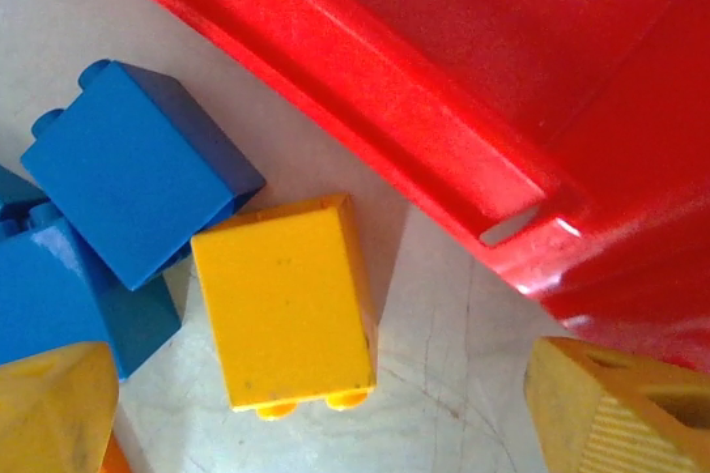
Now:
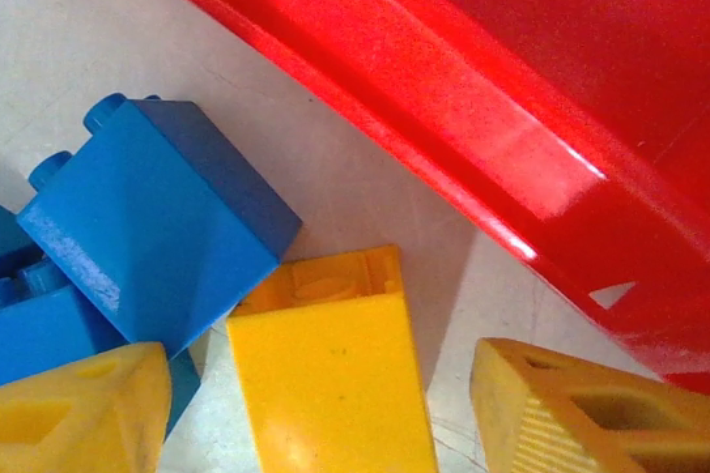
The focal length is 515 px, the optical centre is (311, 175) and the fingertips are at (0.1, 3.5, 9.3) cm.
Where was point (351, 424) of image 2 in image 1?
[296, 325]
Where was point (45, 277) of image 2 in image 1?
[42, 213]
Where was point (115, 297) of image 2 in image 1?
[100, 225]
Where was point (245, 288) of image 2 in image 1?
[208, 215]
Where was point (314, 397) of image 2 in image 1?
[265, 303]
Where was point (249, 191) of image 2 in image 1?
[214, 142]
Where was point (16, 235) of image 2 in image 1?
[18, 190]
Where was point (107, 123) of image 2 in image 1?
[96, 80]
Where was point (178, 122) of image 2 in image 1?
[157, 85]
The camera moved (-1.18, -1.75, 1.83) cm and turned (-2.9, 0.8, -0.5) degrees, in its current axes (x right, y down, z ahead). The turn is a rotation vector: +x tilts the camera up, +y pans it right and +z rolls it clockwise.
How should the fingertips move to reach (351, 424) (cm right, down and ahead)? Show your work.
Same point in image 1: (296, 325)
Lens distortion: small
Without the rotation = (296, 325) rotated by (2.9, -0.8, 0.5) degrees = (288, 297)
Parallax in y = 297 - 424 = -127 px
Pixels from centre = 297 - 175 = 122 px
Depth = (focal length * move down - pixels from centre * move ahead) / parallax = (515 * (-1.75) - 122 * 1.83) / (-127) = (-901.25 - 223.26) / (-127) = -1124.51 / (-127) = 8.9 cm
Right of the camera = (x - centre x) * depth / focal length = (351 - 311) * 8.9 / 515 = 0.7 cm
Down from the camera = (y - centre y) * depth / focal length = (424 - 175) * 8.9 / 515 = 4.3 cm
Offset = (right, down, depth) - fingertips = (0.7, 4.3, 8.9) - (0.1, 3.5, 9.3) = (0.6, 0.8, -0.4) cm
Is that point where the fingertips would close? yes
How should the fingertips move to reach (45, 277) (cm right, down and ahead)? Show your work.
Same point in image 1: (42, 213)
Lens distortion: small
Without the rotation = (42, 213) rotated by (2.9, -0.8, 0.5) degrees = (33, 185)
Parallax in y = 185 - 277 = -92 px
Pixels from centre = 185 - 175 = 10 px
Depth = (focal length * move down - pixels from centre * move ahead) / parallax = (515 * (-1.75) - 10 * 1.83) / (-92) = (-901.25 - 18.3) / (-92) = -919.55 / (-92) = 10.0 cm
Right of the camera = (x - centre x) * depth / focal length = (45 - 311) * 10.0 / 515 = -5.2 cm
Down from the camera = (y - centre y) * depth / focal length = (277 - 175) * 10.0 / 515 = 2.0 cm
Offset = (right, down, depth) - fingertips = (-5.2, 2.0, 10.0) - (0.1, 3.5, 9.3) = (-5.3, -1.5, 0.7) cm
Is that point where the fingertips would close? no
